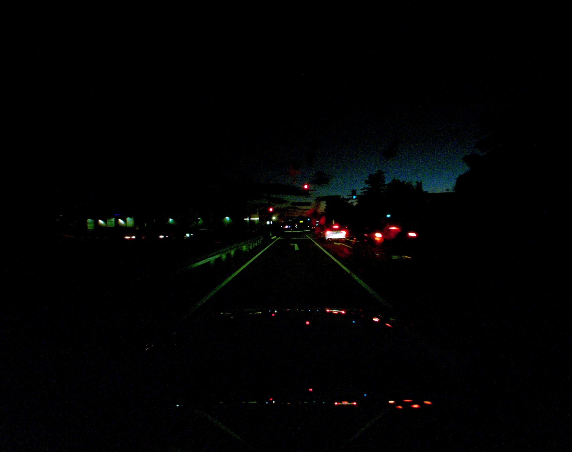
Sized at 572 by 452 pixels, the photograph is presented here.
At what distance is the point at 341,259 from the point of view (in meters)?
9.08

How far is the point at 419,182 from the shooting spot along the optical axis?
33.3 meters

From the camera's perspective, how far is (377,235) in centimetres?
760

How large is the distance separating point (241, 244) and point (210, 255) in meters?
3.96

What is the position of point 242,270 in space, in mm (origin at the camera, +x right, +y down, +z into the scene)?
(-1578, 1528, 7176)

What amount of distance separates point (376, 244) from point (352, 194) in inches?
955

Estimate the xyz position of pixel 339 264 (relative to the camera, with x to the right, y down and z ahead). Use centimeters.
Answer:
(186, 147, 804)

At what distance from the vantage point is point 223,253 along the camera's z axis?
25.5ft

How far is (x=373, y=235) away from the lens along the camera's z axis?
25.6 ft

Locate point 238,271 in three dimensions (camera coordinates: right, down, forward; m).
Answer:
(-1.74, 1.53, 7.17)

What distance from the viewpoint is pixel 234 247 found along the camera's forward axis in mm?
9407

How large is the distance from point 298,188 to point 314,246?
14.0 metres

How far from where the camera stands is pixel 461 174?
51048mm

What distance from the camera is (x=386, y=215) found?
42552 mm

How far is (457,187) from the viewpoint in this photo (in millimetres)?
51907

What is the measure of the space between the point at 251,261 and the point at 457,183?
61564mm

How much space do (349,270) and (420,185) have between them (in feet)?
108
